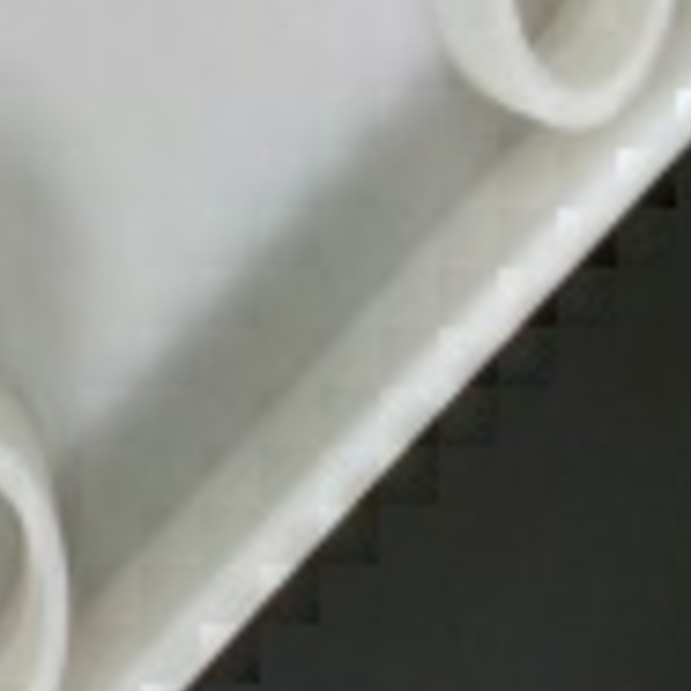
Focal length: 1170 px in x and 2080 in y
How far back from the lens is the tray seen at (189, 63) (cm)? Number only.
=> 20.0
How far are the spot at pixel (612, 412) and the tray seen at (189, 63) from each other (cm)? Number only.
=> 9.3
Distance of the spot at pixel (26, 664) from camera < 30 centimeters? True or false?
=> True
